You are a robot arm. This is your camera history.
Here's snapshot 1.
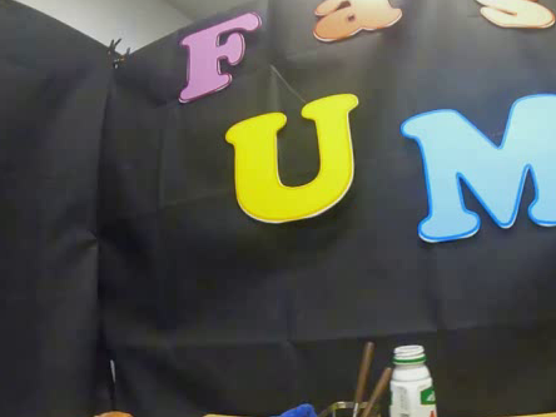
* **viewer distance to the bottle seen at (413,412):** 15.5 in
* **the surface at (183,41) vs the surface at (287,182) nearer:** the surface at (287,182)
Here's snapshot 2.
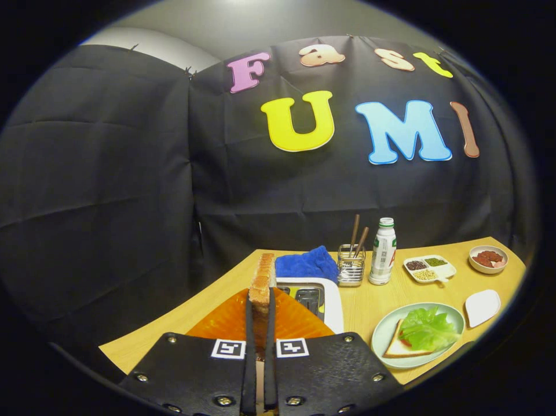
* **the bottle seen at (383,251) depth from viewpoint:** 16.1 in
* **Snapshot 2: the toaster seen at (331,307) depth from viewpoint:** 6.9 in
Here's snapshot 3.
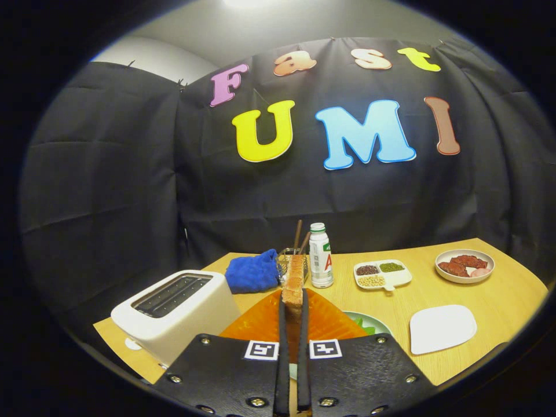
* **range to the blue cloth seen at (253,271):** 20.7 in
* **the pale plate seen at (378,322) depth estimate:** 9.3 in
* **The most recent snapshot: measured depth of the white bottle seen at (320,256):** 18.1 in
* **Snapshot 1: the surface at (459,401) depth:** 23.5 in
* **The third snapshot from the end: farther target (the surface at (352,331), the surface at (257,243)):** the surface at (257,243)
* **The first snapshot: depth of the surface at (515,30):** 28.6 in
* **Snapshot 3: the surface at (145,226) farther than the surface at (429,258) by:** 12.7 in
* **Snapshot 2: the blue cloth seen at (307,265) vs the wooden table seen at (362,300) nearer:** the wooden table
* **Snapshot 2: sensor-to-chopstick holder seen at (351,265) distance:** 18.2 in
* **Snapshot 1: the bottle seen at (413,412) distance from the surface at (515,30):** 36.4 in
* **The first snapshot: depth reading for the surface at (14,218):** 32.8 in
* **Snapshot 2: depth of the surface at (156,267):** 26.1 in
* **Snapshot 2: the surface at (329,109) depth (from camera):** 25.4 in
